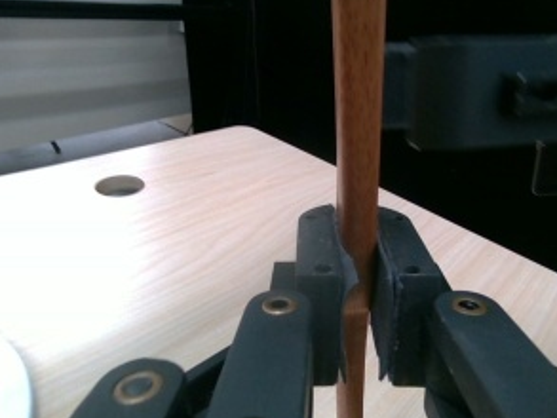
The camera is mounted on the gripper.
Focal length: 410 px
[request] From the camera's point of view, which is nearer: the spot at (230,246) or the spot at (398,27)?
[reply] The spot at (230,246).
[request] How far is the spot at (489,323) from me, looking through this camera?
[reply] 0.063 metres.
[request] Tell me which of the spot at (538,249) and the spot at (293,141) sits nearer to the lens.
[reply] The spot at (538,249).
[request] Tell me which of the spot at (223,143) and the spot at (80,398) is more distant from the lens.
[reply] The spot at (223,143).
